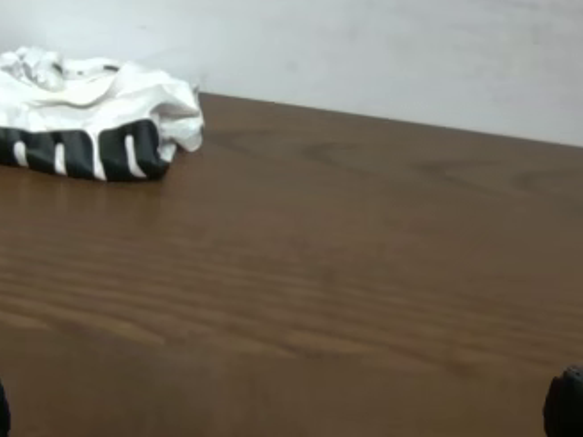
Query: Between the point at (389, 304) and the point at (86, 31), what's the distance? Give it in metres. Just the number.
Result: 0.415
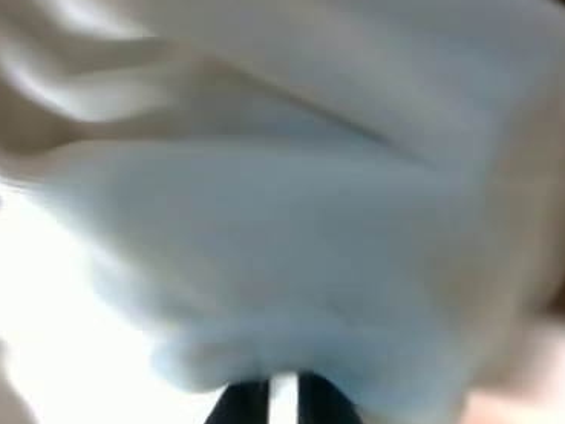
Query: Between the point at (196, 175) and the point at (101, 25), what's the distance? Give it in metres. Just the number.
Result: 0.031
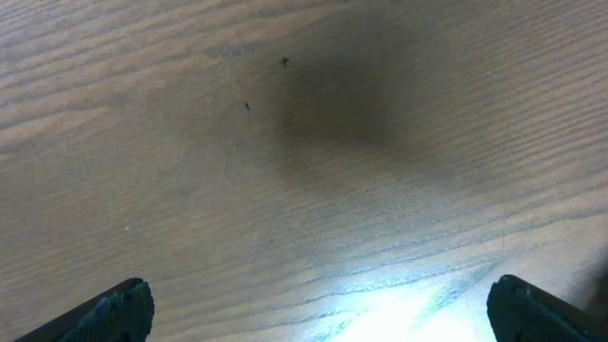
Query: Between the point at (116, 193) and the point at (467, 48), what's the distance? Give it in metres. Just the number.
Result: 0.247
